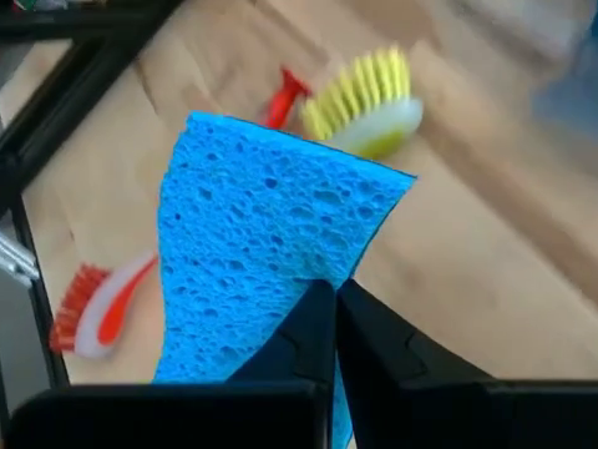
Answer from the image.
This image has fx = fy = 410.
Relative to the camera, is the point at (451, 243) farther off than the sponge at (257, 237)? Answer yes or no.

Yes.

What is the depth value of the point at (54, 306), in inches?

~13.9 inches.

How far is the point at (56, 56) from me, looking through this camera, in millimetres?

~453 millimetres.

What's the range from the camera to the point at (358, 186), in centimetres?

~10.4 centimetres.

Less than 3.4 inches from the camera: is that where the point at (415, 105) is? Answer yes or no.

No.

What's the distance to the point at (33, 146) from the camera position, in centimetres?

~40.5 centimetres.

